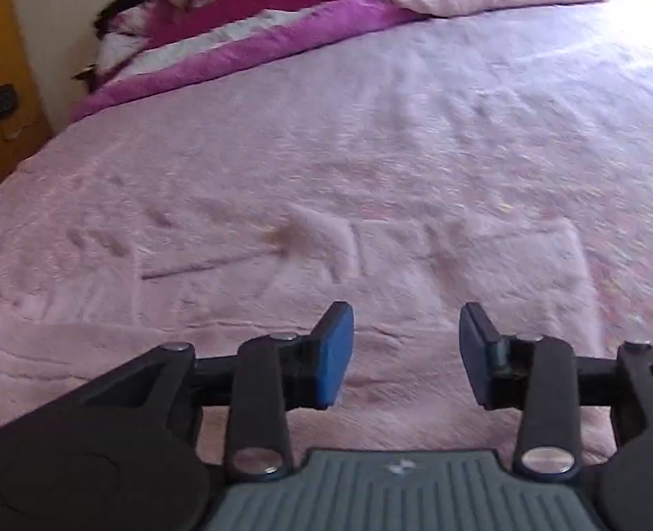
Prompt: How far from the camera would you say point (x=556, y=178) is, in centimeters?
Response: 35.1 centimeters, roughly.

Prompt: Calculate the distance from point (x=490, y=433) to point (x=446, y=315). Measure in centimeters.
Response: They're about 8.0 centimeters apart.

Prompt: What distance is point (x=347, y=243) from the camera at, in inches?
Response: 13.1 inches from the camera.

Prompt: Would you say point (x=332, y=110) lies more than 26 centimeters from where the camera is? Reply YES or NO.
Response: YES.

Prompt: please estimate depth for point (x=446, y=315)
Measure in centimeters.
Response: Close to 25.1 centimeters.

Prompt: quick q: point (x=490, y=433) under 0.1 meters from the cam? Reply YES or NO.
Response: NO.

